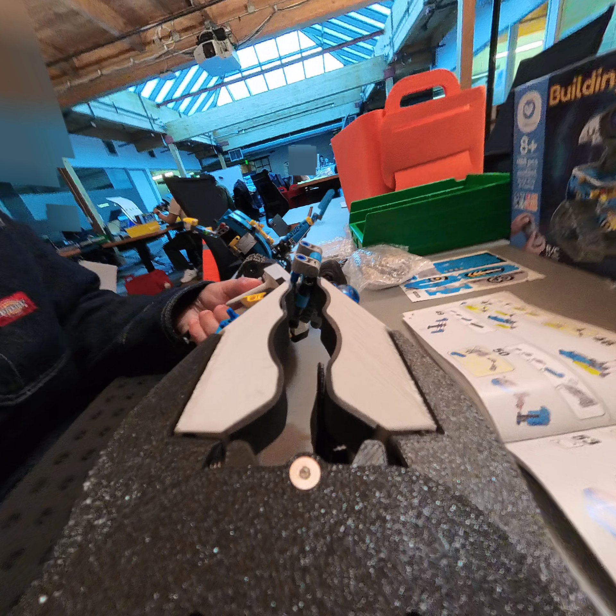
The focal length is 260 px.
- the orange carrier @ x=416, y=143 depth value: 59 centimeters.
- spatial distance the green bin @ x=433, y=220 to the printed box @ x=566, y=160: 18 centimeters.
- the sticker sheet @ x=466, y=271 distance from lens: 40 centimeters.
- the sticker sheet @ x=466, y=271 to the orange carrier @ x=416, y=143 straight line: 37 centimeters.
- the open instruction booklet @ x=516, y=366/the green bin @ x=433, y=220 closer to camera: The open instruction booklet.
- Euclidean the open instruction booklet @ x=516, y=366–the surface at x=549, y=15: 661 centimeters.
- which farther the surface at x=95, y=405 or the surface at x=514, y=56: The surface at x=514, y=56.
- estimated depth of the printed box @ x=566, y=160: 31 centimeters.
